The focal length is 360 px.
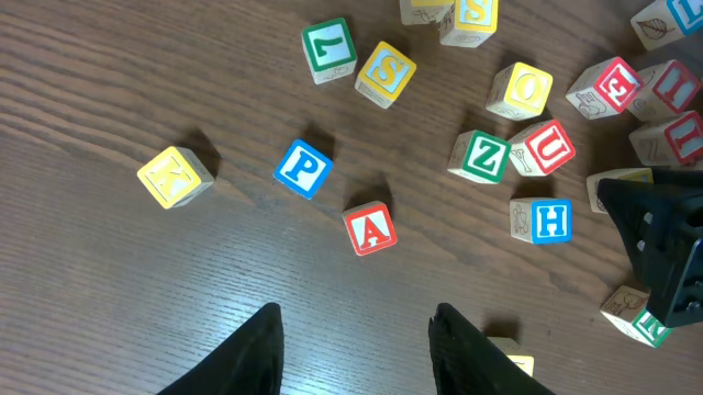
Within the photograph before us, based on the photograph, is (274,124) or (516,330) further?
(516,330)

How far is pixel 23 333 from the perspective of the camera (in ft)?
0.833

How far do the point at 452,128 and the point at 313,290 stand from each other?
163 millimetres

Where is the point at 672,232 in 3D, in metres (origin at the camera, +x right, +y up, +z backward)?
(0.168, -0.018, -0.186)

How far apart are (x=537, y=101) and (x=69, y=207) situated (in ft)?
1.115

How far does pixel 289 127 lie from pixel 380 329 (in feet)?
0.557

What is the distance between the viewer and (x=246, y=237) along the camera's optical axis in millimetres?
265

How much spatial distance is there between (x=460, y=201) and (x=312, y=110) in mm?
133

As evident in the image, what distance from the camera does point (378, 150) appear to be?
270 millimetres

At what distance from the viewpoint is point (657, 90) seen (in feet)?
0.837

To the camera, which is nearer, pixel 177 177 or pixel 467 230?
pixel 177 177

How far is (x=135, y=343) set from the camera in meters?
0.261

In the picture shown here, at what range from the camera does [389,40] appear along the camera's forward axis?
0.874 ft

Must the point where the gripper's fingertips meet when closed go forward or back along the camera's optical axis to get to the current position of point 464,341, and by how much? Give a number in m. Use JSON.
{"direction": "back", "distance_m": 0.024}

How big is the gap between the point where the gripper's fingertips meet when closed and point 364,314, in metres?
0.190

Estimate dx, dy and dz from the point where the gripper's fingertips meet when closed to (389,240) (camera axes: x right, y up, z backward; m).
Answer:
(0.025, 0.005, -0.148)

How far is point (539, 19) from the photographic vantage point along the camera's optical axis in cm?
27.6

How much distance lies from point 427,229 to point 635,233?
5.41 inches

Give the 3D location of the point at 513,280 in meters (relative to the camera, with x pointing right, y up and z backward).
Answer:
(0.128, -0.066, -0.286)

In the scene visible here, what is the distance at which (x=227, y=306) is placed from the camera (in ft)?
0.874

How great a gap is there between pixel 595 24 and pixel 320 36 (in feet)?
0.728

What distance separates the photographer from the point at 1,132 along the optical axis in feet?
0.806

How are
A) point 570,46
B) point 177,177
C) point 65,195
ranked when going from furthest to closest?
point 570,46
point 65,195
point 177,177

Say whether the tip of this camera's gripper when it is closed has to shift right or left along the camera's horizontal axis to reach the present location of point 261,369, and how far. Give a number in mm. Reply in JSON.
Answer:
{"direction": "left", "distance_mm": 19}

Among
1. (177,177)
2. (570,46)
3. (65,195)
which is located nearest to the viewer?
(177,177)

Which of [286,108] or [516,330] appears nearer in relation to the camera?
[286,108]

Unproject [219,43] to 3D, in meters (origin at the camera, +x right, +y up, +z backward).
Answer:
(-0.097, 0.112, -0.256)
